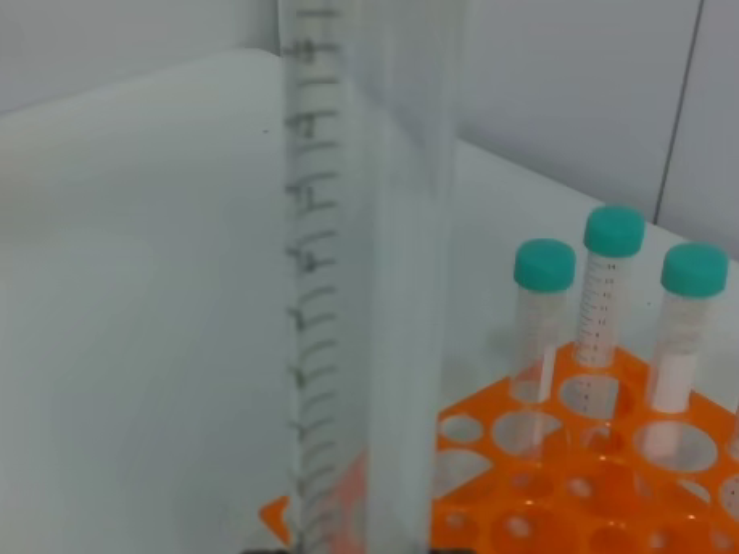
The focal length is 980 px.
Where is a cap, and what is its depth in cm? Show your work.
Location: (614, 229)
Endpoints: (586, 227), (643, 236)
Apparent span = √((643 - 586)² + (236 - 227)²) = 58 px
Real span ≈ 2.0 cm
Distance = focal length · real span / apparent span = 980 · 2.0 / 58 = 33.8 cm
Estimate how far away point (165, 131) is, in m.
0.694
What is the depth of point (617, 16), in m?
0.608
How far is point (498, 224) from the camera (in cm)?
58.9
